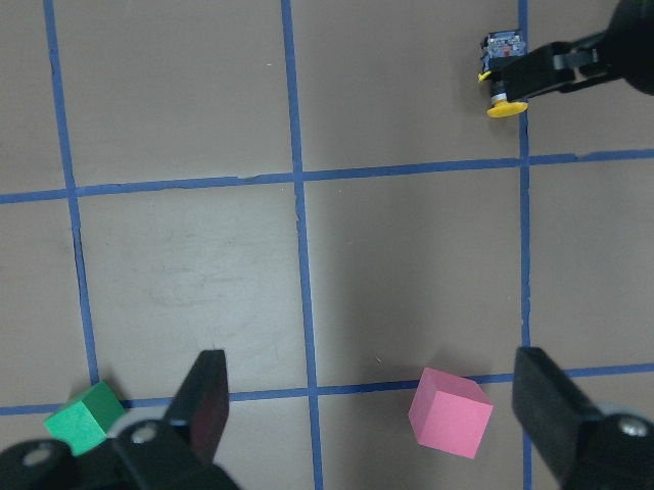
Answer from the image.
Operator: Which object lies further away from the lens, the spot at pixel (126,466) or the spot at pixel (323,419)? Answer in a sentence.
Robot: Ranking the spot at pixel (126,466) and the spot at pixel (323,419) by depth, the farther comes out as the spot at pixel (323,419).
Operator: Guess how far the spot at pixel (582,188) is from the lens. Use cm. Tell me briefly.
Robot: The spot at pixel (582,188) sits 50.5 cm from the camera.
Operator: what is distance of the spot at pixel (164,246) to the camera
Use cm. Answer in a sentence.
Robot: In this image, the depth of the spot at pixel (164,246) is roughly 50.6 cm.
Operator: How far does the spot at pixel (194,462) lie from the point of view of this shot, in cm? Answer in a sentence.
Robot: Measured from the camera, the spot at pixel (194,462) is 8.5 cm away.
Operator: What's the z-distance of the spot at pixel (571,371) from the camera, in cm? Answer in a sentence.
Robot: Along the camera's viewing axis, the spot at pixel (571,371) is 53.0 cm out.
